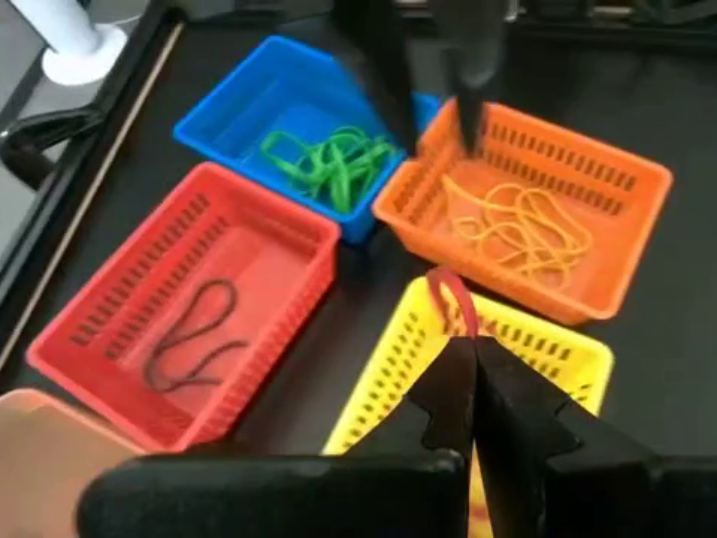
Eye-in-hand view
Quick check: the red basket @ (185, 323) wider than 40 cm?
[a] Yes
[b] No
b
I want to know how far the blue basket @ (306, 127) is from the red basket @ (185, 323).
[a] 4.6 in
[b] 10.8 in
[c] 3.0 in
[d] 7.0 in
d
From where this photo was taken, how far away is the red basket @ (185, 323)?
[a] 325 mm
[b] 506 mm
a
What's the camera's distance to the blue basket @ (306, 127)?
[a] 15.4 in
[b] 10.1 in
a
